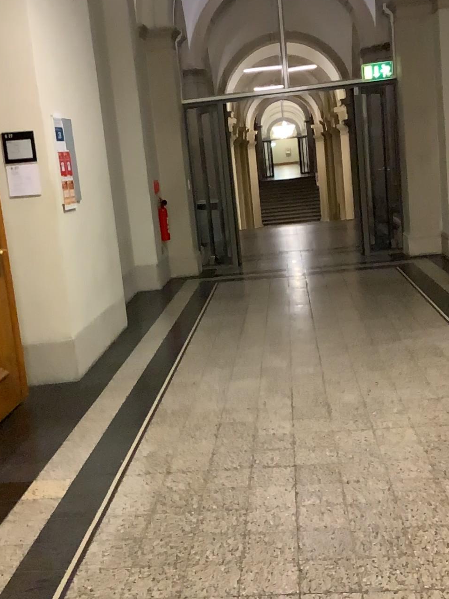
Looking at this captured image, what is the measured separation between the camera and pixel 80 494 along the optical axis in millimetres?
3356

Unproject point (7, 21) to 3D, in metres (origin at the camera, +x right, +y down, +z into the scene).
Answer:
(-1.45, -1.86, 4.89)

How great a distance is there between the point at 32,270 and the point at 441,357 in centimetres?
275

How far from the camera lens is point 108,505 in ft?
10.6

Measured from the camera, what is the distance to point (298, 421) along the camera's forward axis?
158 inches

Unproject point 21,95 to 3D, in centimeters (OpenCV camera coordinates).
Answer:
(-134, -135, 486)

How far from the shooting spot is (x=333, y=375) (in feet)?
15.5

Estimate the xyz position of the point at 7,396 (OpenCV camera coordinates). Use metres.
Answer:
(-1.31, 0.58, 4.50)

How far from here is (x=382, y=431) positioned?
374cm

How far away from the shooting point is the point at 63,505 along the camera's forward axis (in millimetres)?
3264

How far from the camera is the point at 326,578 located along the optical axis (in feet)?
8.34

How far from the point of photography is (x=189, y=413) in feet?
14.0

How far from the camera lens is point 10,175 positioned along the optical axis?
15.8ft
